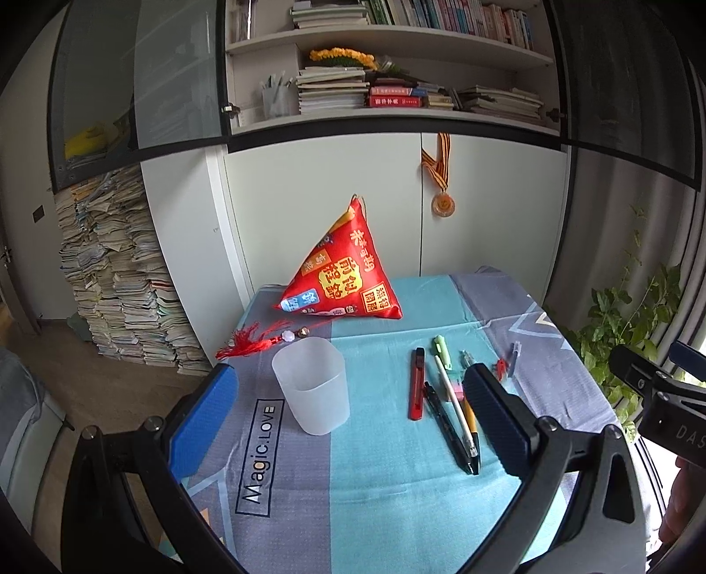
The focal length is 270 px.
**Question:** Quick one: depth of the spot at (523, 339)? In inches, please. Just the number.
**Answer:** 15.2

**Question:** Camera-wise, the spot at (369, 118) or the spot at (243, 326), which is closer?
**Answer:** spot at (243, 326)

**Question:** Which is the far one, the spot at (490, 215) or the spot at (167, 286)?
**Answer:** spot at (167, 286)

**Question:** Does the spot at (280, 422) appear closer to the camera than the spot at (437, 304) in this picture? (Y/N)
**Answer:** Y.

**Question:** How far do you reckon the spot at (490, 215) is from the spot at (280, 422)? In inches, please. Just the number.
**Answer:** 29.8

